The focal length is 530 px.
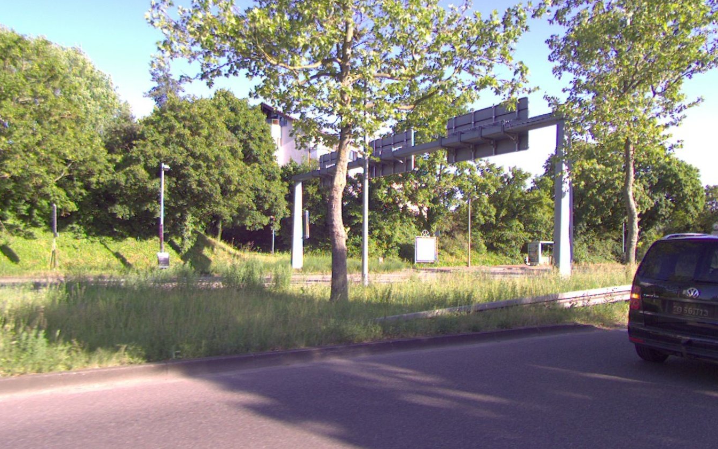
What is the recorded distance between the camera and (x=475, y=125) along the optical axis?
22272 millimetres

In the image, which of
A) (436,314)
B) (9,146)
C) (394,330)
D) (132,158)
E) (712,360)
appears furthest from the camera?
(132,158)

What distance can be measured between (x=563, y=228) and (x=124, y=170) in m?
23.2

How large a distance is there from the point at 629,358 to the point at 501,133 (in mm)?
16592

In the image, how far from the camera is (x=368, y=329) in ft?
23.3

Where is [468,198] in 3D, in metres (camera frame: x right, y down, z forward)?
(10.91, -2.50, 54.33)

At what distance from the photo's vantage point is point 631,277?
6.10 meters

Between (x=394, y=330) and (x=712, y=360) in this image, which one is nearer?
(x=712, y=360)

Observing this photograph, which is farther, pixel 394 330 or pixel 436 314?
pixel 436 314

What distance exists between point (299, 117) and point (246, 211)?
99.8ft

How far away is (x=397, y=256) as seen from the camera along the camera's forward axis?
45.1 meters

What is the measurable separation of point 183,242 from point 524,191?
3368 cm

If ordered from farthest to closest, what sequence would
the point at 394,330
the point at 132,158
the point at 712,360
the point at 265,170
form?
the point at 265,170
the point at 132,158
the point at 394,330
the point at 712,360

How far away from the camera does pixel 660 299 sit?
5806 mm

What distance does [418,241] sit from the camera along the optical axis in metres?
45.1

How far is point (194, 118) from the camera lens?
115 feet

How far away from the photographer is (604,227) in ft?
207

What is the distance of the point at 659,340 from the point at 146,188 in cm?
3004

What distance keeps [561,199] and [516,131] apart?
12.6ft

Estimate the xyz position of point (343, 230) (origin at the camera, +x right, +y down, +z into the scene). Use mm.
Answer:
(-373, 140, 11794)

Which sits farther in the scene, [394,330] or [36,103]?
[36,103]

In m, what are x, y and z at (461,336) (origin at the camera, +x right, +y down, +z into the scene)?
(1.48, 1.57, 7.82)

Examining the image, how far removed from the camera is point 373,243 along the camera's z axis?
44.2 meters
